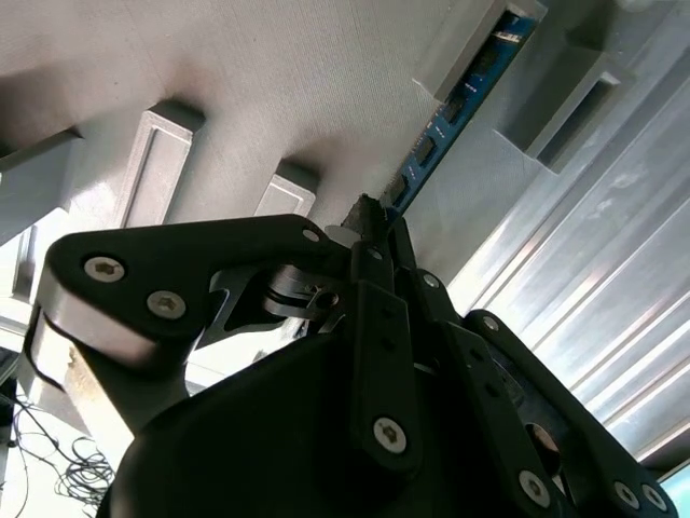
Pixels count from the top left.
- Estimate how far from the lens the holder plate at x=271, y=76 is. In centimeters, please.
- 14.7cm
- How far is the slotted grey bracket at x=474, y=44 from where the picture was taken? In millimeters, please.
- 122mm
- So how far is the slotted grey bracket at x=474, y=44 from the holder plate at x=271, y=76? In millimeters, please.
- 68mm
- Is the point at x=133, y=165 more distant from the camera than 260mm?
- No
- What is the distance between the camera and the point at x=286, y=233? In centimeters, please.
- 11.2cm
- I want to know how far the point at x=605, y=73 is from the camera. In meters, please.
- 0.125m
